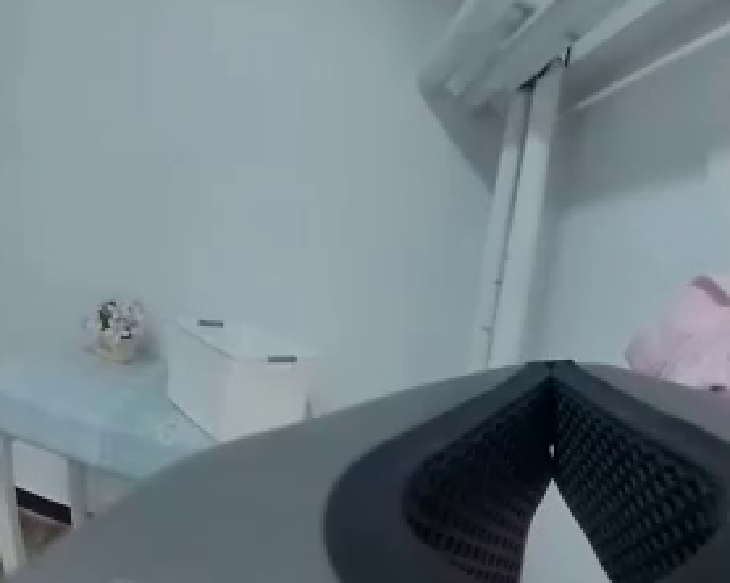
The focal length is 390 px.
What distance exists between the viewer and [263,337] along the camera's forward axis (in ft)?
4.450

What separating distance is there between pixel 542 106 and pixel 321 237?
916mm

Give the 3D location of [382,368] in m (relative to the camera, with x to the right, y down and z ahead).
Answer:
(0.057, 0.291, 1.605)

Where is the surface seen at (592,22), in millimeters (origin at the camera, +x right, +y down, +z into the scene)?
(536, -686, 738)

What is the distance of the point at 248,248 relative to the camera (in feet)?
4.936

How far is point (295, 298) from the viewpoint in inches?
60.55

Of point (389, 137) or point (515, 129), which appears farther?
point (389, 137)

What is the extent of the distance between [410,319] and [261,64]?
1125mm

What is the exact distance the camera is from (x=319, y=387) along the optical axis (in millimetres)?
1575

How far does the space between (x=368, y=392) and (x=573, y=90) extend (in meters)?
1.359

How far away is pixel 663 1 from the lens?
2.022 feet

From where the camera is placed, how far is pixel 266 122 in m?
1.469

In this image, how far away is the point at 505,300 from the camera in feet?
3.717

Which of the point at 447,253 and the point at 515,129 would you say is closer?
the point at 515,129

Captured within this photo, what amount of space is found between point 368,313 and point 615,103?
1155mm

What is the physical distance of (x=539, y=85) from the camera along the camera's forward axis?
108.2cm

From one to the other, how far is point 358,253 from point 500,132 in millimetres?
807

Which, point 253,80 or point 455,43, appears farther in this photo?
point 253,80

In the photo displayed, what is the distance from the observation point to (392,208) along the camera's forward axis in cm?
156.1

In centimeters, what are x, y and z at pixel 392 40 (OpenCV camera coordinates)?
(4.3, -102.8, 149.2)

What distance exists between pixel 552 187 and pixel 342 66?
3.163 ft
